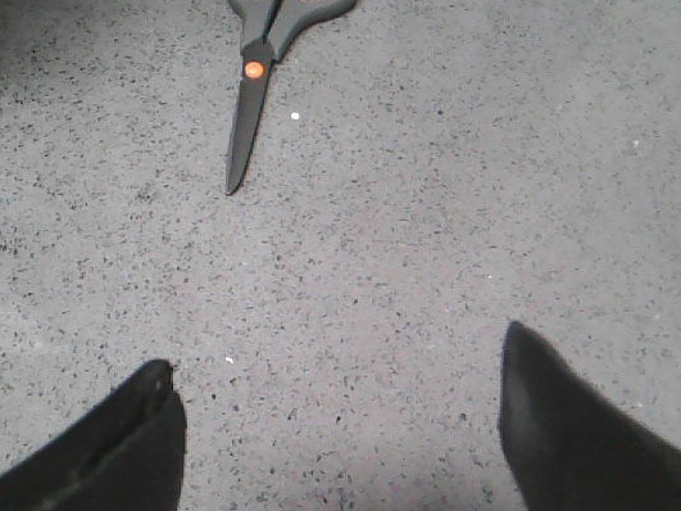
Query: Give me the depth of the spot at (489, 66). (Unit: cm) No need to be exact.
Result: about 38 centimetres
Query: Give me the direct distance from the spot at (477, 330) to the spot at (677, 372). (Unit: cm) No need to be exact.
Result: about 9 centimetres
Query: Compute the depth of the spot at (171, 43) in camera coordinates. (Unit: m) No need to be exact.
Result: about 0.35 metres
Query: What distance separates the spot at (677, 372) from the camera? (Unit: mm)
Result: about 291 millimetres
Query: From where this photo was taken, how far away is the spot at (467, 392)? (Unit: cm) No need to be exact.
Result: about 27 centimetres
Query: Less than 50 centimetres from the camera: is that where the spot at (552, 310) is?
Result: yep
